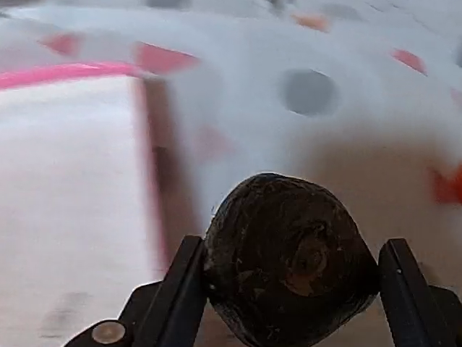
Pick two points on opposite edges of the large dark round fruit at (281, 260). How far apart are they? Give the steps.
Actual size ~ 4.1 cm
Opposite edges: (215, 310), (348, 212)
Apparent size = sqrt((348 - 215)**2 + (310 - 212)**2) = 165 px
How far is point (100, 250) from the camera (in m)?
0.168
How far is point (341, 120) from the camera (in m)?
0.239
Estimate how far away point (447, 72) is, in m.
0.291
